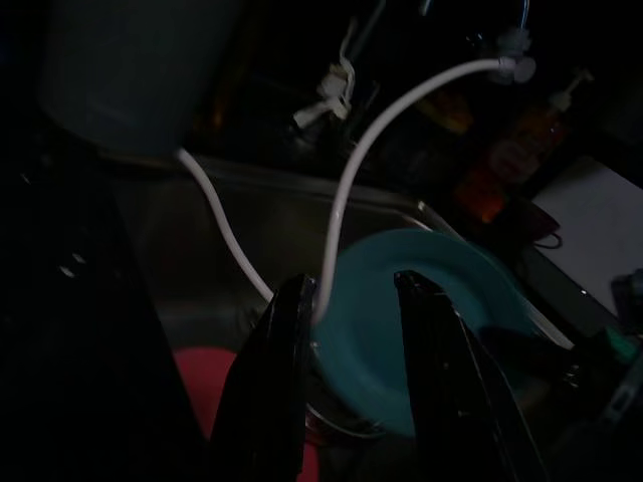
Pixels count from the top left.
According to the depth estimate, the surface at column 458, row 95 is 65.1 cm from the camera.
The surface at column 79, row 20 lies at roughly 25.0 cm from the camera.
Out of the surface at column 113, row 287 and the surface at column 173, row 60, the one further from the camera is the surface at column 173, row 60.
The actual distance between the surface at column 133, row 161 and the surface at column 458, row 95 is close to 51.7 cm.
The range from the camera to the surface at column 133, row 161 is 33.1 cm.
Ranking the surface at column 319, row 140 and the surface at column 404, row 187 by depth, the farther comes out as the surface at column 404, row 187.
